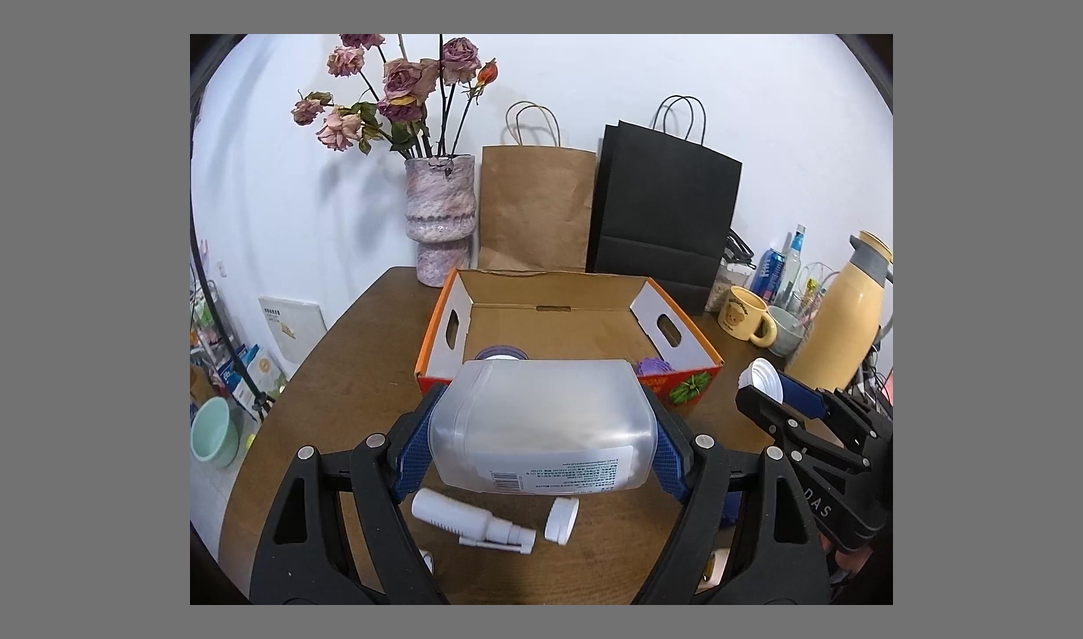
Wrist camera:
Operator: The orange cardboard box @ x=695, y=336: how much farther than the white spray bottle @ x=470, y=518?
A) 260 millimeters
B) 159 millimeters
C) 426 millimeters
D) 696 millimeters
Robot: B)
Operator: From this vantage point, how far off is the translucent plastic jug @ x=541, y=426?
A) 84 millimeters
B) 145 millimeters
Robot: A)
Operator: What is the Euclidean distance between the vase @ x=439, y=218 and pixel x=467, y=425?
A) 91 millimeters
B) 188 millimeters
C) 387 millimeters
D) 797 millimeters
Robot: C)
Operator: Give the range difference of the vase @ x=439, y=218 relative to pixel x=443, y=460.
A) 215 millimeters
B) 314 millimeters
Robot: B)
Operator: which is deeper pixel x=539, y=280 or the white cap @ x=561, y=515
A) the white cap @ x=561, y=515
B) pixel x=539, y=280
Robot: B)
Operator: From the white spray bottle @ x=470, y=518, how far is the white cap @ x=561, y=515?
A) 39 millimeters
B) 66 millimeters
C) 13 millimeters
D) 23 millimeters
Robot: B)
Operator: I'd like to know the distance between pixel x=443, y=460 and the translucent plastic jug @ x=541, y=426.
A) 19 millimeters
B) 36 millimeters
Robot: B)
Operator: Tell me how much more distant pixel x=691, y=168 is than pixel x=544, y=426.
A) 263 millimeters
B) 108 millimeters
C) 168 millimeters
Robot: A)
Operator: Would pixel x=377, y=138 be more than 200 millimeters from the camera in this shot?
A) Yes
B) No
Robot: A)
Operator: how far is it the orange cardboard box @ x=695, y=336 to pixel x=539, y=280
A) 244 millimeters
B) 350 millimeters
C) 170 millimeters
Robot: A)
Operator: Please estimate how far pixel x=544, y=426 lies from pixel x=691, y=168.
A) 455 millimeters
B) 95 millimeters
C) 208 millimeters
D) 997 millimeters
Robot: A)
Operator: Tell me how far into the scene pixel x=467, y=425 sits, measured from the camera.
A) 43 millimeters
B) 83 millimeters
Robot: B)
